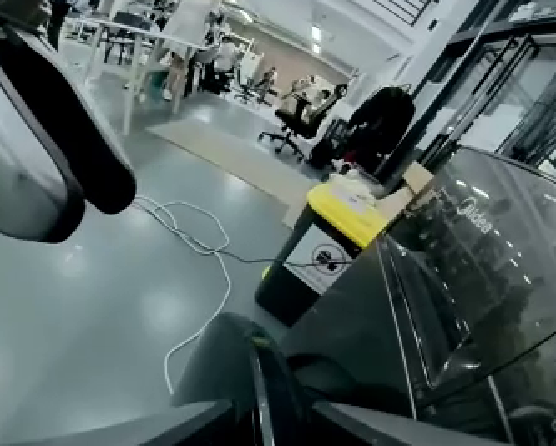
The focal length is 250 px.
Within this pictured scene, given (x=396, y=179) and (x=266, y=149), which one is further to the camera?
(x=266, y=149)

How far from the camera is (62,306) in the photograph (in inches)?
24.29

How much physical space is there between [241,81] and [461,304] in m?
5.813

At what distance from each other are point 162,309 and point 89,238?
1.477 feet

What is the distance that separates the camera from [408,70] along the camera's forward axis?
3319 mm

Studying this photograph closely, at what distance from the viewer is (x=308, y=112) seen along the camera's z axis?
3326 mm

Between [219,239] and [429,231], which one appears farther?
[219,239]

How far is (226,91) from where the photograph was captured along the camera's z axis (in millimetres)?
4639

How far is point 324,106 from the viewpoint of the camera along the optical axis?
3.133m

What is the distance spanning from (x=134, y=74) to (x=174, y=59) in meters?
1.122

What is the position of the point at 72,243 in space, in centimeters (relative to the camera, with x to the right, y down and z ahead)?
(-80.0, 4.3, 82.2)

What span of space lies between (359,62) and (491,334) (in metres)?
5.890

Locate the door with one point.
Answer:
(516,283)

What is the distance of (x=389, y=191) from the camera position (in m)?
2.570

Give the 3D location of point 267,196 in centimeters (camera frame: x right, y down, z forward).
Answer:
(-7.9, -21.3, 200.9)

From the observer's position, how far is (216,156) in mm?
2162

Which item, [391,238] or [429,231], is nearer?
[429,231]

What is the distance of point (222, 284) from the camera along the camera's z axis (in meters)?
1.040
